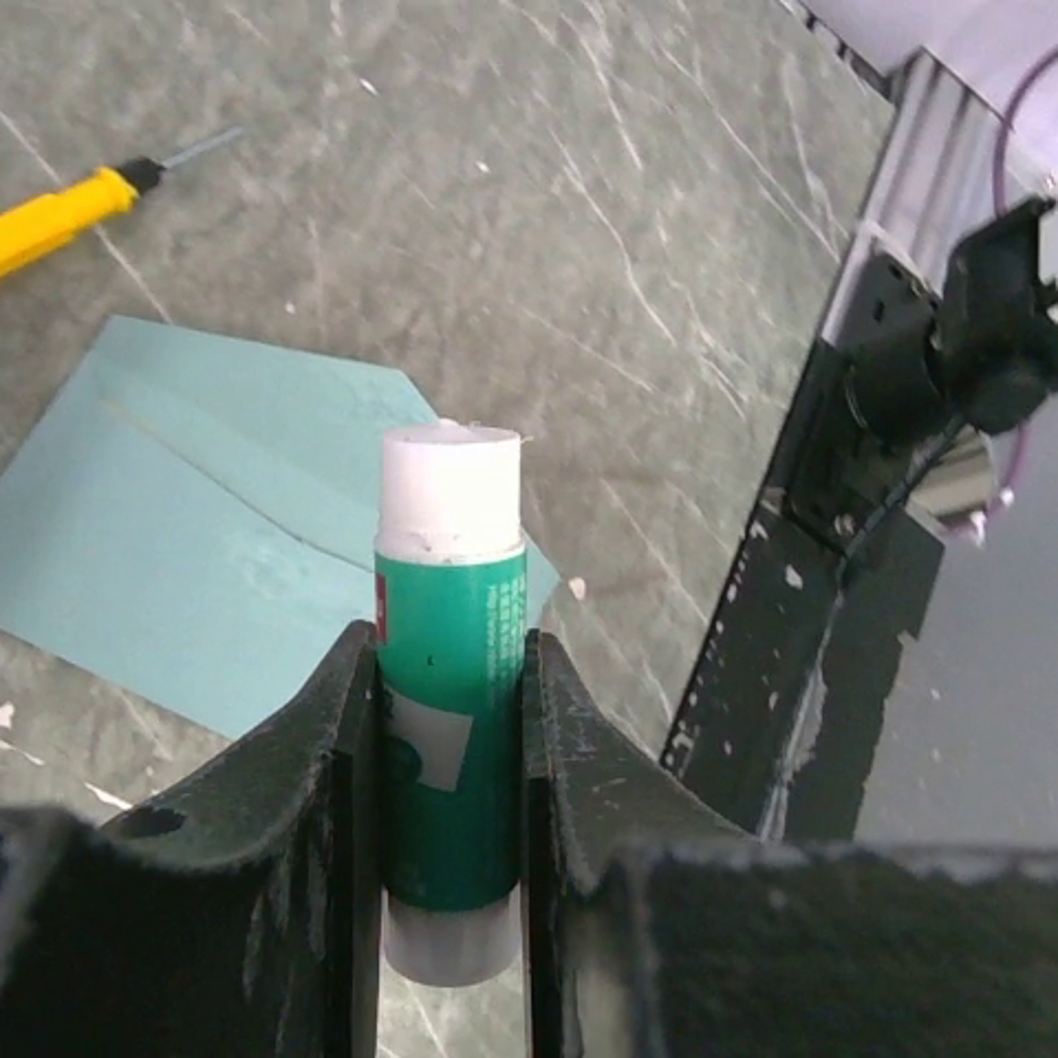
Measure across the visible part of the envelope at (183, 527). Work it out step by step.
True size ≈ 15.1 cm
Opposite edges: (111, 679), (269, 347)
Size in the image = √((269 - 111)² + (679 - 347)²) = 368 px
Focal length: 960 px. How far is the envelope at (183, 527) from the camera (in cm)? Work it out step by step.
Depth = focal length × true size / size in the image = 960 × 15.1 / 368 = 39.4 cm
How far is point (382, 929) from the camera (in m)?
0.126
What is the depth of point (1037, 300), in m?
0.415
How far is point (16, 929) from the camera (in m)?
0.039
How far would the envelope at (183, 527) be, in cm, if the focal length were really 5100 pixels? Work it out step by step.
Depth = focal length × true size / size in the image = 5100 × 15.1 / 368 = 209.3 cm
